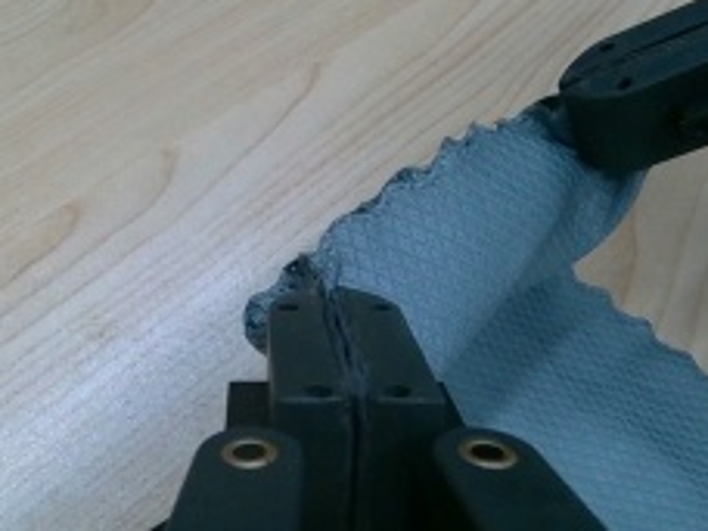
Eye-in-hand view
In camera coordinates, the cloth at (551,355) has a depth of 7.2in.
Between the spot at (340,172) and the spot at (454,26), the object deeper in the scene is the spot at (454,26).
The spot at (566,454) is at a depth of 6.6in.
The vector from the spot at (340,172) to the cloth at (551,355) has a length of 3.1in.
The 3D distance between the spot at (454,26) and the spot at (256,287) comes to 5.6in.
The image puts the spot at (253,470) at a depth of 2.6in.
